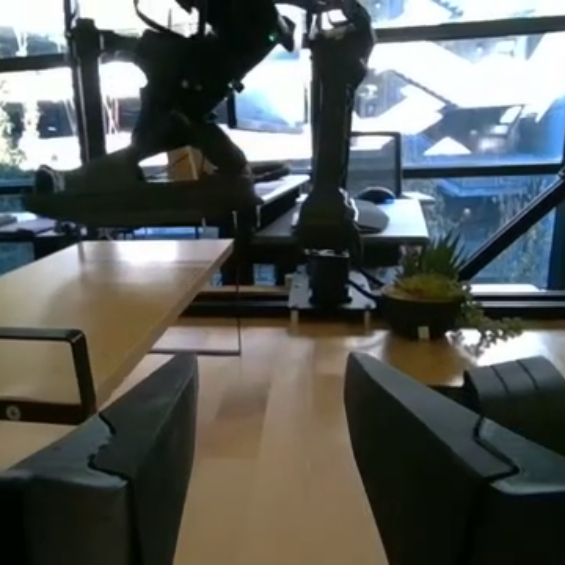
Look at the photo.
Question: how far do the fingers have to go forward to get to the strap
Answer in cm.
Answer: Still 23.7 centimetres.

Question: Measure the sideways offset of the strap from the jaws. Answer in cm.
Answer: Around 20.8 centimetres right.

